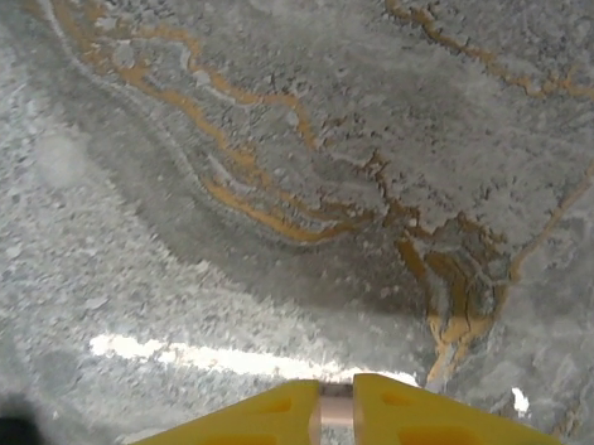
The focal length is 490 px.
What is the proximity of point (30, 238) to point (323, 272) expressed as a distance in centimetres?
7.0

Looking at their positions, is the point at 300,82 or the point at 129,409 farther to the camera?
the point at 129,409

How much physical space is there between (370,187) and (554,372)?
0.06 m

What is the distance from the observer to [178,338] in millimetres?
121

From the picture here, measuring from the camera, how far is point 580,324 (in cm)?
10.2

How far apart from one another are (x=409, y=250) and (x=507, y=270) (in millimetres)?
21

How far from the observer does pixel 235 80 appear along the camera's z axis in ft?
0.33

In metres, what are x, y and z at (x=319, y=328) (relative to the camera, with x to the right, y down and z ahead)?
(0.005, 0.024, 0.113)

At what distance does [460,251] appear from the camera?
102 mm

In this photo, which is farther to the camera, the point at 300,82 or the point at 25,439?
the point at 25,439

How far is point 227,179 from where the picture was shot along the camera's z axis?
107mm

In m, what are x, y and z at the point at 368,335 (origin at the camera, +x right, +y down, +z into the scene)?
(0.016, 0.026, 0.111)

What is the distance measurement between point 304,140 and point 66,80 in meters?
0.05

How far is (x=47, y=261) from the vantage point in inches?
4.76

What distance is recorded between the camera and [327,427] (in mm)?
121

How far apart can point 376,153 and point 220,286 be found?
0.05m

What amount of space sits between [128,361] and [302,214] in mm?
59

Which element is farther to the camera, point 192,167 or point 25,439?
point 25,439

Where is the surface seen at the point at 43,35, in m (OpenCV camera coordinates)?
(-0.053, -0.039, 0.105)

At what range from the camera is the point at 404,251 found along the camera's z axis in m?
0.10

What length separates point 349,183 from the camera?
0.10 m
